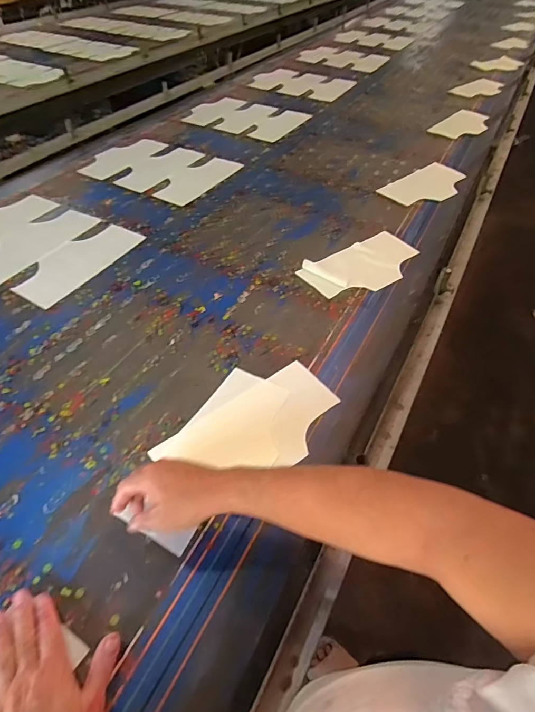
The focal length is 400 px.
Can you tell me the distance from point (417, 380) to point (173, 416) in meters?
0.437

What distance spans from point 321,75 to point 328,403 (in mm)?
1813

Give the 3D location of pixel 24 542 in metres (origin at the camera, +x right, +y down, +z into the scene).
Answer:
(-0.322, 0.247, 0.535)

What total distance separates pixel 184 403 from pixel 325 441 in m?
0.241

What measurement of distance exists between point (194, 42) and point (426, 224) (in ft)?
6.761

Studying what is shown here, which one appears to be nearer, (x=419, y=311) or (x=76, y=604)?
(x=76, y=604)

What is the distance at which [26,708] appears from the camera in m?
0.401

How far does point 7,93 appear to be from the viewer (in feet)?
5.415

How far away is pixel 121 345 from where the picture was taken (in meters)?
0.765

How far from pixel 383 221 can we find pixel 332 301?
1.176 feet

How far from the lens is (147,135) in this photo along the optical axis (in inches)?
54.39

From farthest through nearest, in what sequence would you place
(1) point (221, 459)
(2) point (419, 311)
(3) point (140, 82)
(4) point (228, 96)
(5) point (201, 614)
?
1. (3) point (140, 82)
2. (4) point (228, 96)
3. (2) point (419, 311)
4. (1) point (221, 459)
5. (5) point (201, 614)

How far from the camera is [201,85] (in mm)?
1795

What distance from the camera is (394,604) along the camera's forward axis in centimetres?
110.6

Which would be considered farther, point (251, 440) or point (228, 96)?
point (228, 96)

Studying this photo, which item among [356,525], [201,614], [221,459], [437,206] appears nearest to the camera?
[356,525]

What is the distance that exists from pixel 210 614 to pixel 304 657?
120 millimetres

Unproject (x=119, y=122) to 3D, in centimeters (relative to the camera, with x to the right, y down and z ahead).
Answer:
(-53.7, -85.0, 146.7)

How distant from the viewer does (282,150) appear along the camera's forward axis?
1.340 m

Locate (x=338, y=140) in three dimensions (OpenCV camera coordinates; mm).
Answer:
(245, -743, 1391)

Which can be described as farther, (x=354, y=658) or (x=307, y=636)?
(x=354, y=658)

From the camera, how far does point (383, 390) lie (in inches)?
28.47

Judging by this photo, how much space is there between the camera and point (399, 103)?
1.676 meters
